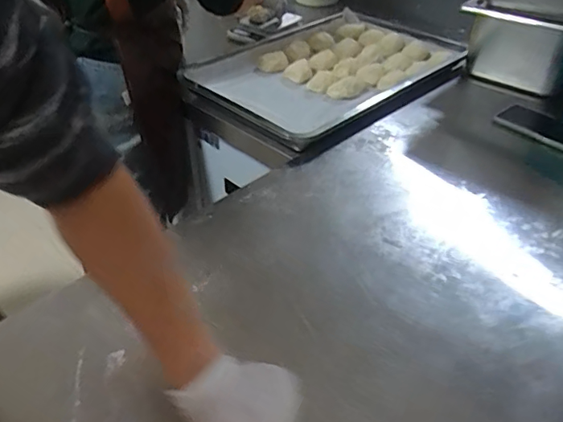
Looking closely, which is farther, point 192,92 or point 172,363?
point 192,92

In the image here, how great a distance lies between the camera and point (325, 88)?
1007 mm

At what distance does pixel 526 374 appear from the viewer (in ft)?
1.634

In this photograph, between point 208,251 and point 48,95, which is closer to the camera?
point 48,95

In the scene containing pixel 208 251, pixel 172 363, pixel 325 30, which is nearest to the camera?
pixel 172 363

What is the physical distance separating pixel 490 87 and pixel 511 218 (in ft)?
1.367

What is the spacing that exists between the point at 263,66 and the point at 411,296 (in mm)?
743

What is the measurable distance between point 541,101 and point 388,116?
30.2 cm

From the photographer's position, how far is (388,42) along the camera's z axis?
1.189 meters

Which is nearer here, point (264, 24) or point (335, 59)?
point (335, 59)

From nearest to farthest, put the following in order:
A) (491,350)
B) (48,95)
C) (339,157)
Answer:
(48,95)
(491,350)
(339,157)

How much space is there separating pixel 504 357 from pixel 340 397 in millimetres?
183

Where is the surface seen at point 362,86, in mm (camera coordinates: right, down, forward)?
(170, -263, 1010)

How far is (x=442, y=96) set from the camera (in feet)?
3.336

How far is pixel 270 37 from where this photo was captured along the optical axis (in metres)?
1.266

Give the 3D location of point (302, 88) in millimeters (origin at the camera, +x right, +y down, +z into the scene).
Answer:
(46, -266, 1038)

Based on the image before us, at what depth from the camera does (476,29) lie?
3.382 feet

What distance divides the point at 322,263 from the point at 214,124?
499 millimetres

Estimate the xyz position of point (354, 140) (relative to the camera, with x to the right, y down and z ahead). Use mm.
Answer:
(129, -125, 849)

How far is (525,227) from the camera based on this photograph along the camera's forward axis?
68.1 centimetres

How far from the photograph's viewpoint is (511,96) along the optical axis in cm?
94.8

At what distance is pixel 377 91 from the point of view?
98.1cm

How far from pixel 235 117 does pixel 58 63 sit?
25.12 inches
